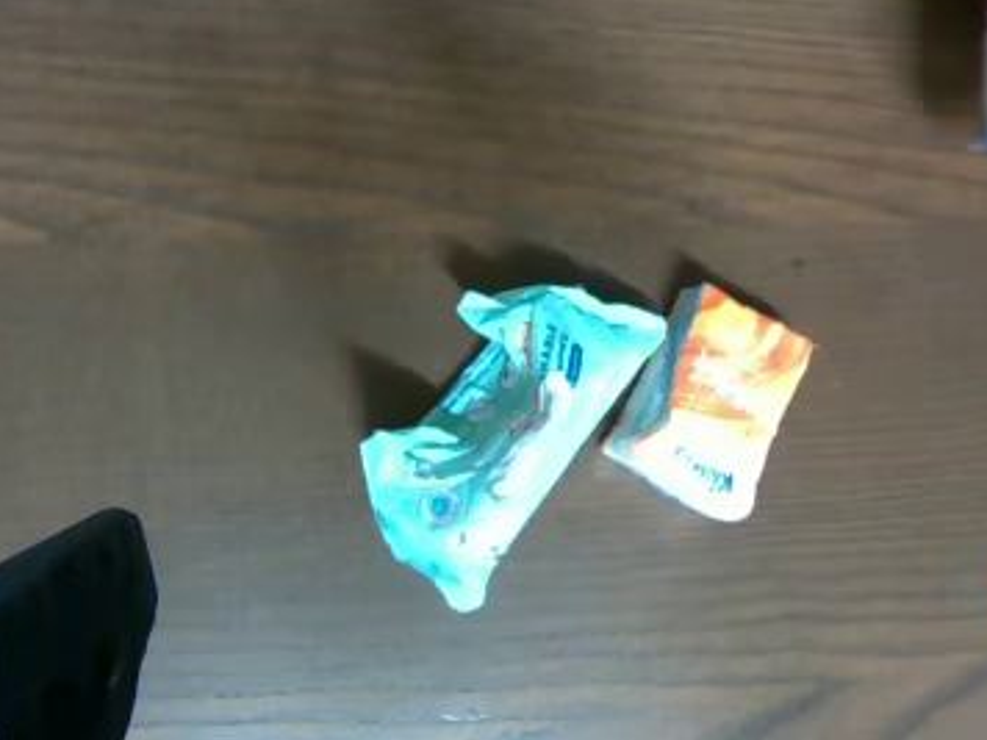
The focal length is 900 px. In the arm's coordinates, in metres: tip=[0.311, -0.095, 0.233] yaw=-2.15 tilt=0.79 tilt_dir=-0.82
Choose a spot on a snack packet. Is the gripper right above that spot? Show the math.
Snack packet: pixel (694, 433)
Going straight down, the gripper lands at: (420, 536)
Error right in the picture ≈ 0.094 m
Error up in the picture ≈ 0.035 m
Picture right, in the arm's axes = (cos(yaw), sin(yaw)) = (cos(-2.15), sin(-2.15)) = (-0.547, -0.837)
Picture up, in the arm's axes = (-sin(yaw), cos(yaw)) = (0.837, -0.547)
Move = error right * picture right + error up * picture up = 0.094 * (-0.547, -0.837) + 0.035 * (0.837, -0.547) = (-0.022, -0.098) m
New position = tip + move = (0.311, -0.095) + (-0.022, -0.098) = (0.289, -0.193) m
Distance to move = sqrt((-0.022)^2 + (-0.098)^2) = 0.100 m
Lined up (within 0.02 m)? 0.100 >= 0.02, so no
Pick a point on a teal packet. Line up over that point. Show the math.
Teal packet: pixel (467, 469)
Going straight down, the gripper lands at: (420, 536)
Error right in the picture ≈ 0.014 m
Error up in the picture ≈ 0.021 m
Picture right, in the arm's axes = (cos(yaw), sin(yaw)) = (cos(-2.15), sin(-2.15)) = (-0.547, -0.837)
Picture up, in the arm's axes = (-sin(yaw), cos(yaw)) = (0.837, -0.547)
Move = error right * picture right + error up * picture up = 0.014 * (-0.547, -0.837) + 0.021 * (0.837, -0.547) = (0.010, -0.023) m
New position = tip + move = (0.311, -0.095) + (0.010, -0.023) = (0.321, -0.118) m
Distance to move = sqrt(0.010^2 + (-0.023)^2) = 0.025 m
Lined up to begin with (within 0.02 m)? 0.025 >= 0.02, so no
